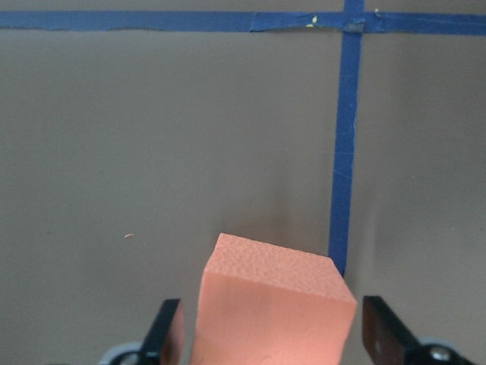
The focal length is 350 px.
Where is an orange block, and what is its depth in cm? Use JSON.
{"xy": [277, 306], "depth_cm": 12.7}
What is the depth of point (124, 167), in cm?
18.7
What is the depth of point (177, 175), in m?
0.186
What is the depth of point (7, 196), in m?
0.192
